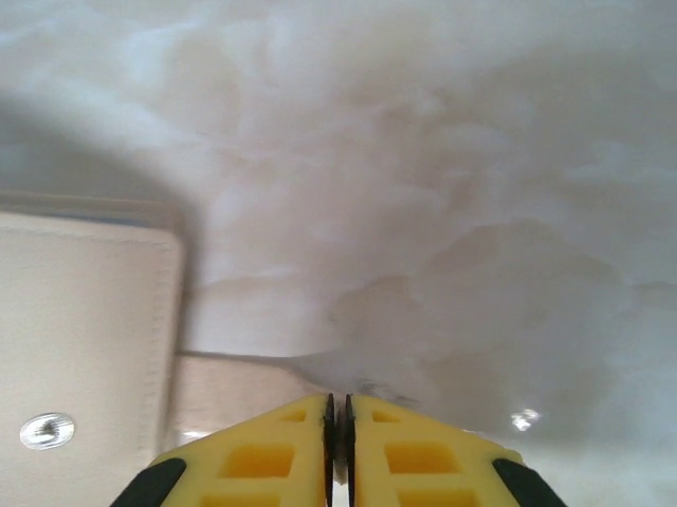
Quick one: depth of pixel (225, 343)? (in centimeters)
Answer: ~11.0 cm
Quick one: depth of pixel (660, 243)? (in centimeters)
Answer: ~9.1 cm
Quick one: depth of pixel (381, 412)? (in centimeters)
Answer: ~8.0 cm
